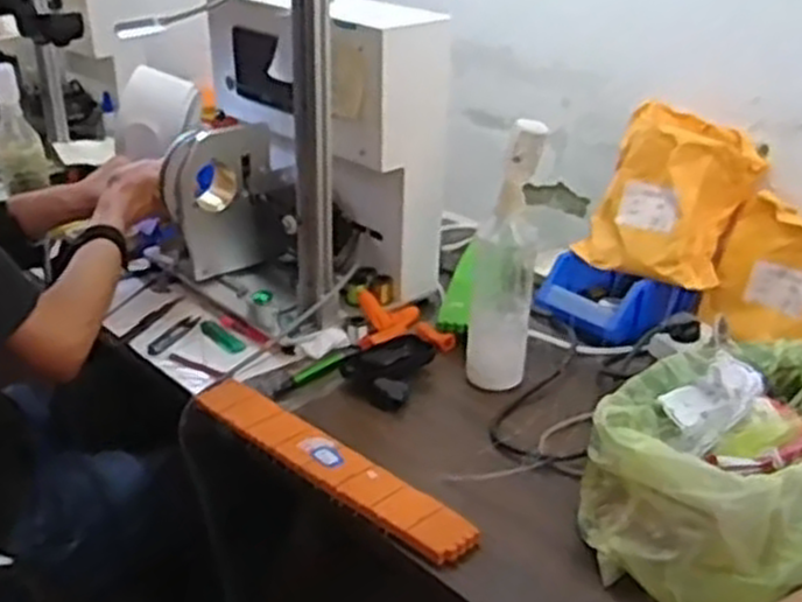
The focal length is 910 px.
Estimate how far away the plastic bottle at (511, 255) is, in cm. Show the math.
Endpoints: (519, 120), (492, 391)
Actual span ≈ 28.2 cm
Span in the image = √((519 − 492)² + (391 − 120)²) = 272 px
Depth = focal length × actual span ÷ span in the image = 910 × 28.2 ÷ 272 = 94.3 cm
